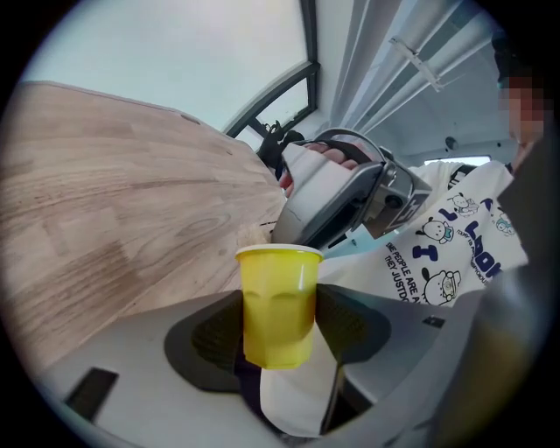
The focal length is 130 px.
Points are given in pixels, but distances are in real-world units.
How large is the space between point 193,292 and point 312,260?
0.18m

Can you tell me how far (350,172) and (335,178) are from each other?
1.1 cm

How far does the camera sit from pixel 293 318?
0.226ft

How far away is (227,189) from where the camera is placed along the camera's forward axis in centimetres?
40.5

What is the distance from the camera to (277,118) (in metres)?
1.44

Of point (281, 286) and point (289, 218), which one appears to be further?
point (289, 218)

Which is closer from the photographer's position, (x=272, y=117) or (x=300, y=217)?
(x=300, y=217)

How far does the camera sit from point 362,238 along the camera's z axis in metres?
3.25

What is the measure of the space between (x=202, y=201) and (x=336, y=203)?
296 millimetres

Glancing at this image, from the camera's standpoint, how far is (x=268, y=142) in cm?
118.5

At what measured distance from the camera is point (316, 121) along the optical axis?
1714mm

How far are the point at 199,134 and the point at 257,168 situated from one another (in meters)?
0.45

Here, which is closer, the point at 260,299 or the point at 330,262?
the point at 260,299

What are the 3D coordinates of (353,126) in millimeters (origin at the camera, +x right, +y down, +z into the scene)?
(1120, -1405, 1571)

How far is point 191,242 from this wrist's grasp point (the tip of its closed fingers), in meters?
0.19

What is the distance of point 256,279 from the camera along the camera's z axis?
0.253 feet

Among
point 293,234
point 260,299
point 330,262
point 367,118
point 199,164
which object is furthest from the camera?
point 367,118

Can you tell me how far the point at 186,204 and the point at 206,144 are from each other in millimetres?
359

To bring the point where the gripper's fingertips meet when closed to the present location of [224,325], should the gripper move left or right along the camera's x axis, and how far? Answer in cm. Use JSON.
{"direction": "left", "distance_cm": 3.7}

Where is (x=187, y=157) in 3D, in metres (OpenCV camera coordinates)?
(-0.262, -0.180, 0.315)

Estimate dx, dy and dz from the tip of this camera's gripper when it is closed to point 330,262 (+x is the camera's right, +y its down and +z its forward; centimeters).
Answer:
(9.3, 3.0, 13.3)

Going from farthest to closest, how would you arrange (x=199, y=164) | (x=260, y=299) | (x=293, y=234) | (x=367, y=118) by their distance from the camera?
(x=367, y=118) → (x=199, y=164) → (x=293, y=234) → (x=260, y=299)

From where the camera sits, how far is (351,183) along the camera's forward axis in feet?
0.27

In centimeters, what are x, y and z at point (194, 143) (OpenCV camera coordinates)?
(-29.8, -27.1, 38.3)

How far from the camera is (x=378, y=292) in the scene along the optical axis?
11.6 cm

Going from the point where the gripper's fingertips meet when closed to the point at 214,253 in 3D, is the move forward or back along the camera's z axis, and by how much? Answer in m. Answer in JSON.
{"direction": "forward", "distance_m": 0.126}

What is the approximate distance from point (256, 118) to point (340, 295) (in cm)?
159.7
